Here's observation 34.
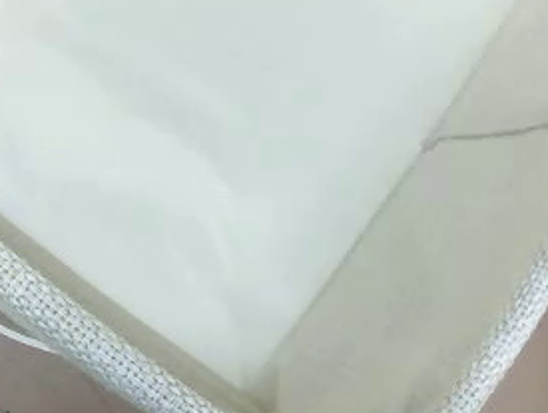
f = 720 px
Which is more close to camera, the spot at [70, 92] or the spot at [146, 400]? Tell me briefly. Closer: the spot at [146, 400]
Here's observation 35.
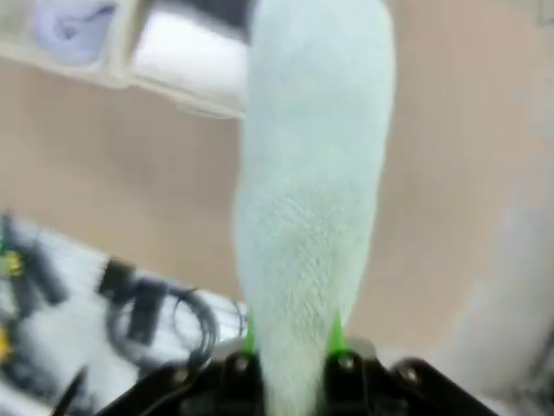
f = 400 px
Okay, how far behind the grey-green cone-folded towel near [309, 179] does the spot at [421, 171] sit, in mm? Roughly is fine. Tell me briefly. Just about 433mm.
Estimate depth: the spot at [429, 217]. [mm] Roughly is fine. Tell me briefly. Estimated at 578mm.
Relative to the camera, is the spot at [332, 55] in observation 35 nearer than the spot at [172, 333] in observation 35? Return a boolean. True
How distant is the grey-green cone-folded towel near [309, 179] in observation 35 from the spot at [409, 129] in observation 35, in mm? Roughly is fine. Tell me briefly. Somewhere around 468mm.
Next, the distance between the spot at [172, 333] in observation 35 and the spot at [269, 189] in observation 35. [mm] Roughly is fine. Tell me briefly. About 735mm, straight-line.
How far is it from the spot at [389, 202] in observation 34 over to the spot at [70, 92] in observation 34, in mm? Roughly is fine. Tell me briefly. About 124mm, straight-line.
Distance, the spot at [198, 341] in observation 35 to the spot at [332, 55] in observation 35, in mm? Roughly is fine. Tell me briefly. Straight line: 745mm.
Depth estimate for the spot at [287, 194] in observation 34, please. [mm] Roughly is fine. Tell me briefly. 262mm.
